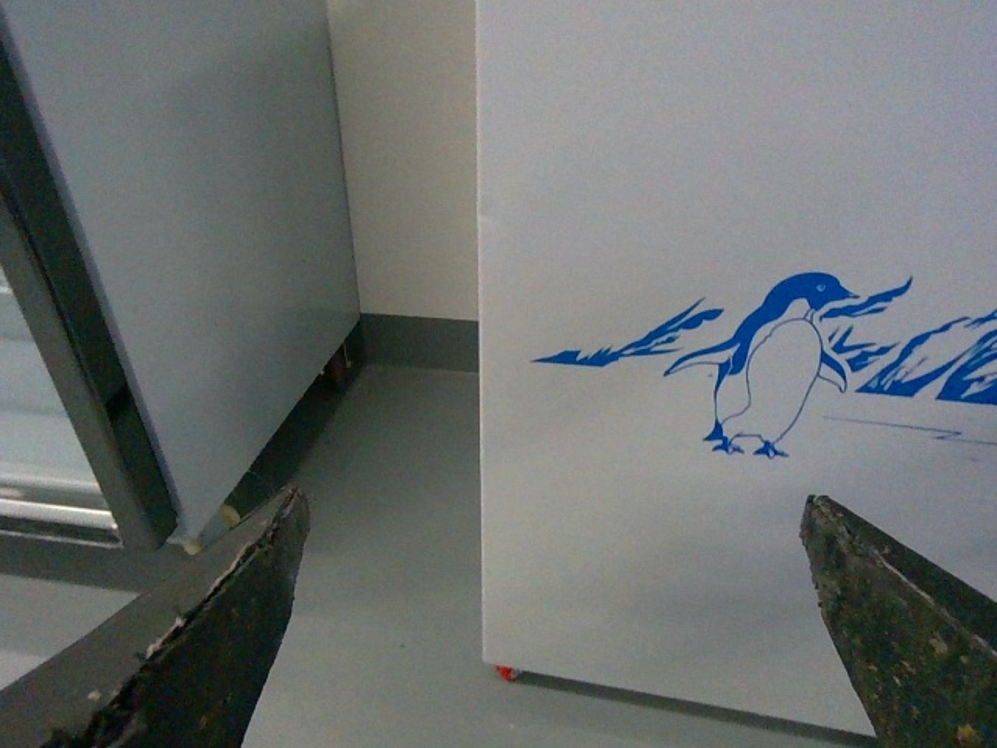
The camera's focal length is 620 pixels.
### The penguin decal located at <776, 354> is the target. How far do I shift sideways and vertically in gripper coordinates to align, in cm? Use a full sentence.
Move the gripper 15.2 cm to the right and 9.4 cm down.

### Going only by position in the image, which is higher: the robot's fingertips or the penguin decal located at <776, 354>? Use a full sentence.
In the image, the penguin decal located at <776, 354> appears higher than the robot's fingertips.

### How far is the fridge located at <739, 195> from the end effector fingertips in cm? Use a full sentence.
From the fingertips, the distance to the fridge located at <739, 195> comes to 27.2 cm.

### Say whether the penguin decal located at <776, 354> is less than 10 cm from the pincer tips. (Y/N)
N

